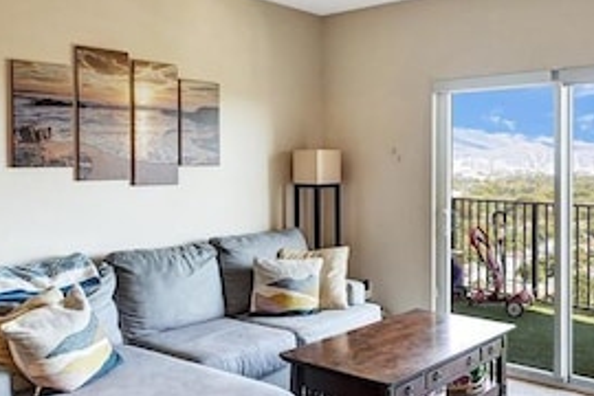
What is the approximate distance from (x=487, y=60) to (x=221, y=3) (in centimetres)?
177

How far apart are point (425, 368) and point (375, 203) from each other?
1975 millimetres

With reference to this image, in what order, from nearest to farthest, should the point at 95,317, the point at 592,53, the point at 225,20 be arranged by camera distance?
the point at 95,317, the point at 592,53, the point at 225,20

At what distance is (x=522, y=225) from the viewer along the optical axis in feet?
13.6

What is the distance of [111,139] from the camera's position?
3.70 meters

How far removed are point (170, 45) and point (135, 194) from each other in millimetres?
929

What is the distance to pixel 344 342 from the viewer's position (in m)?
3.14

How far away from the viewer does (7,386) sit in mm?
2541

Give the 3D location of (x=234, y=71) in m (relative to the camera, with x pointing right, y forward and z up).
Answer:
(-0.39, 4.32, 0.85)

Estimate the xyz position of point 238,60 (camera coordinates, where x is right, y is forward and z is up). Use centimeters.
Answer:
(-36, 434, 93)

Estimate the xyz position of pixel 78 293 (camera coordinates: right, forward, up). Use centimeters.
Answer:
(-92, 290, -41)

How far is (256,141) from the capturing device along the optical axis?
4482mm

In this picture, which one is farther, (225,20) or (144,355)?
(225,20)

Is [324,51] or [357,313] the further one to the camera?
[324,51]

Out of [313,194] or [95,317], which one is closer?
[95,317]

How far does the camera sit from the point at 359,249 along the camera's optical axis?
4703 mm

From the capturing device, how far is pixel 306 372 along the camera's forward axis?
2912 mm

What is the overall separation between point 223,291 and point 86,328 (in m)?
1.22

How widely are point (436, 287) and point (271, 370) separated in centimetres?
152

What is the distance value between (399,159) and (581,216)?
4.27 ft

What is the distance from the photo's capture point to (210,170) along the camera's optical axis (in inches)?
166

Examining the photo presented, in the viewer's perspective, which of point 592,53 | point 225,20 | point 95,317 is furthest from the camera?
point 225,20

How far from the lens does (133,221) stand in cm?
383
